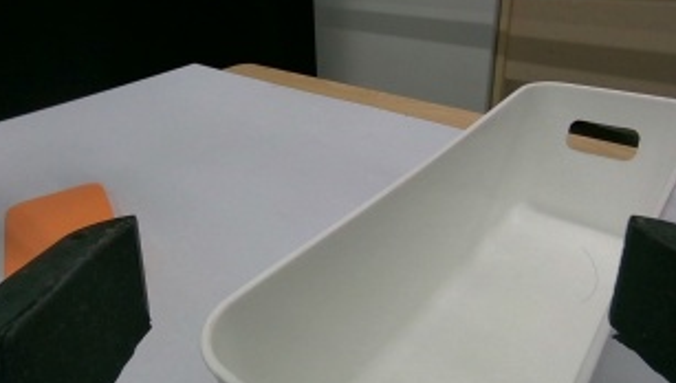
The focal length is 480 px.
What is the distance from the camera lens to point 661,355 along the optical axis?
73mm

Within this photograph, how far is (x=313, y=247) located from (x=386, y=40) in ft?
5.257

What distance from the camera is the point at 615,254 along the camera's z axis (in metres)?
0.298

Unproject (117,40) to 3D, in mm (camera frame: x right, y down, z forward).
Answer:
(-537, -368, 1163)

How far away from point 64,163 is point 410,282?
1.273ft

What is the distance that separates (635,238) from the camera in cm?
7.8

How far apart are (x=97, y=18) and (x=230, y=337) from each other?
118.4 cm

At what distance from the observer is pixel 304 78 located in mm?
727

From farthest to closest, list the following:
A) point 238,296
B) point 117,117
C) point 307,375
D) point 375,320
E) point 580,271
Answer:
point 117,117
point 580,271
point 375,320
point 307,375
point 238,296

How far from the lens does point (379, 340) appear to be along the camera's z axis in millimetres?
236

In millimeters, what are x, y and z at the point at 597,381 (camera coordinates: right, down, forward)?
(122, 89, 223)

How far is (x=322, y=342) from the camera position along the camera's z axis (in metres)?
0.196

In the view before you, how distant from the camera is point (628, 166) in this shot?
0.966 ft

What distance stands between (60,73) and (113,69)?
125 mm

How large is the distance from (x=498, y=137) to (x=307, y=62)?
151.2 cm

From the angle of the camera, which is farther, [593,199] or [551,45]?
[551,45]

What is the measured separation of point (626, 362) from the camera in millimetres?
231

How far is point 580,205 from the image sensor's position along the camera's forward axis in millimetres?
319

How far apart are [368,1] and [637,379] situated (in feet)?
5.274

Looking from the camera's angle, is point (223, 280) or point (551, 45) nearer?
point (223, 280)

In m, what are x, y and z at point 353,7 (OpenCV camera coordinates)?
(0.054, -0.647, 1.695)

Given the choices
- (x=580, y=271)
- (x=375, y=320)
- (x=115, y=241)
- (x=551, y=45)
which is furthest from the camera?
(x=551, y=45)

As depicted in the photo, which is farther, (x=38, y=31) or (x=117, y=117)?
(x=38, y=31)
